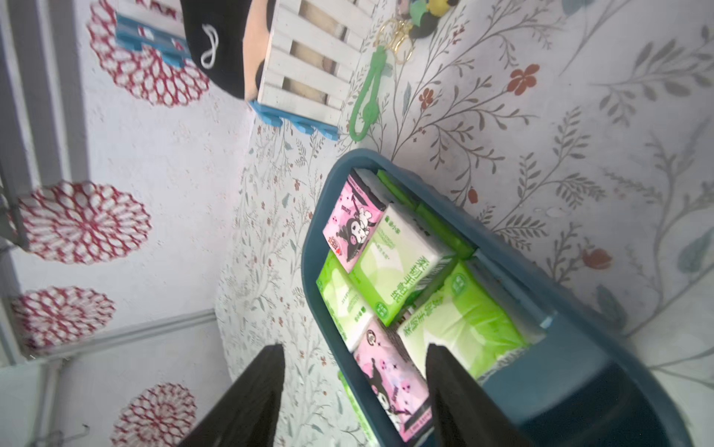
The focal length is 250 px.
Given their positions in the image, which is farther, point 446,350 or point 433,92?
point 433,92

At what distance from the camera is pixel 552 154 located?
0.518 ft

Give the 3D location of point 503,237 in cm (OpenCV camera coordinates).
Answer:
(10.8, 1.2, 18.0)

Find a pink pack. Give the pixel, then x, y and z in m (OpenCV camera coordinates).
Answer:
(354,222), at (0.000, 0.003, 0.209)

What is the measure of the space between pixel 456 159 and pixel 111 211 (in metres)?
0.701

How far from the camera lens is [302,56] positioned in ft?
0.841

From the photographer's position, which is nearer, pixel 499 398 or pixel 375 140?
pixel 499 398

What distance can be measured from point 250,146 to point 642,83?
574mm

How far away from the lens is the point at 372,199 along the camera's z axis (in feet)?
0.645

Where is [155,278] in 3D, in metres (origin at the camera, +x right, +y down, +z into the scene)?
(-0.547, 0.153, 0.687)

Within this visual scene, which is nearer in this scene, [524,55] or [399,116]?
[524,55]

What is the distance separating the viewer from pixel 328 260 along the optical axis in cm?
24.2

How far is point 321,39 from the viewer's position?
254 millimetres

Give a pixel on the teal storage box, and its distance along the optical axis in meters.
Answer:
[580,348], 0.147 meters

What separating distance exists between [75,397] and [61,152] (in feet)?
1.876

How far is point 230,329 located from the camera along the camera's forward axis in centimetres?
69.6

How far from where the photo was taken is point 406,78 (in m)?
0.241

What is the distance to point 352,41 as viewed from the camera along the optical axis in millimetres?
276

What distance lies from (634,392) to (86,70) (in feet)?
2.387

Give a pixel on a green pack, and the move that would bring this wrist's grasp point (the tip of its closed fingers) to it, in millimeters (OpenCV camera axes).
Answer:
(398, 263), offset (31, -21, 81)
